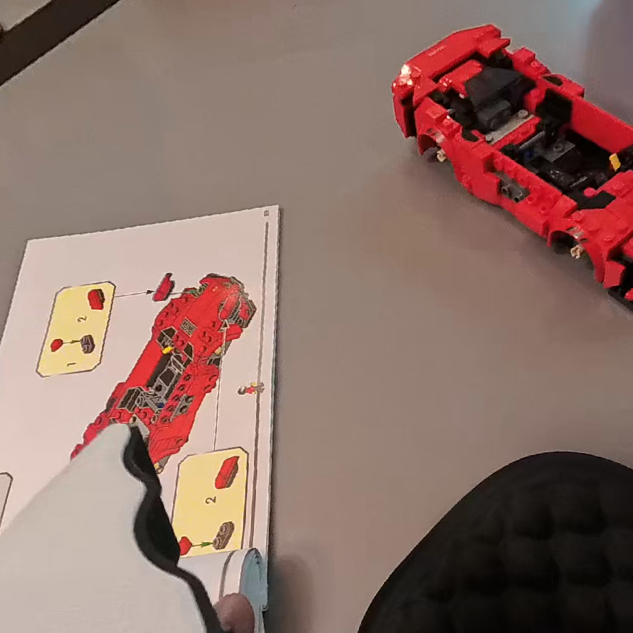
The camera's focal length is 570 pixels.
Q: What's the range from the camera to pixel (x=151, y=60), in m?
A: 0.423 m
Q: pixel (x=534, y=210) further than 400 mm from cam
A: no
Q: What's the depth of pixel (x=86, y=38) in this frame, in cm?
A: 45.8 cm
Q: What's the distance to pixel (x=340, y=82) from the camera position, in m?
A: 0.365 m
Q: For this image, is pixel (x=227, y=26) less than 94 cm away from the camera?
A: yes
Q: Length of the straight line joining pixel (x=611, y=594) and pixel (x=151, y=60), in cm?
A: 40.3 cm
